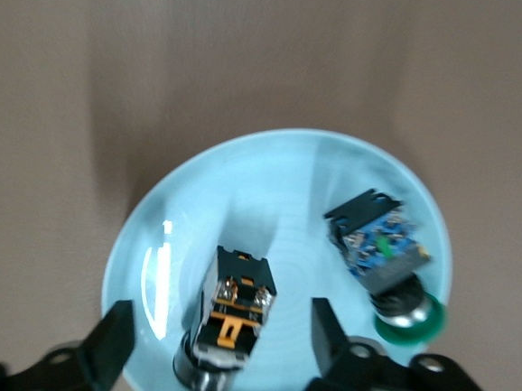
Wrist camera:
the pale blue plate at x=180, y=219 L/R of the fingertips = Left.
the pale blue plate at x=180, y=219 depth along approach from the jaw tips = 2 cm.
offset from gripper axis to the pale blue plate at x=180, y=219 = Left 2 cm; up 4 cm.
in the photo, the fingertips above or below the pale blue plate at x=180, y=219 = Below.
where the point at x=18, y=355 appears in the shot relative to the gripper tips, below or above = Below.
